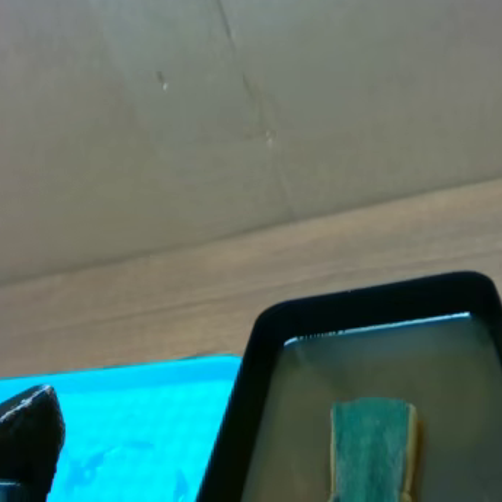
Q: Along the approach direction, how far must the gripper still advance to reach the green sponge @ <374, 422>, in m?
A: 0.133 m.
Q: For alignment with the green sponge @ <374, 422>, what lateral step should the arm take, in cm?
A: Right: 5.1 cm.
